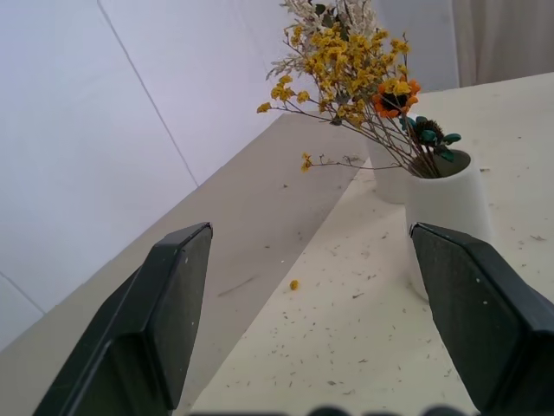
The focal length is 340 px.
How far away does pixel column 434, row 157 sit from the point where this was shot? In inches, please. Reply in plain English. -> It's 11.3 inches away.
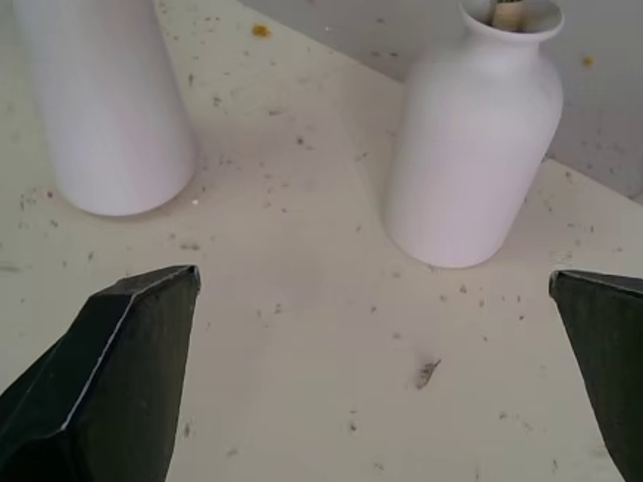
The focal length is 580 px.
How far away does pixel column 102, row 228 sit from the point where this was shot? In inches, please. Reply in plain English. -> It's 12.9 inches away.
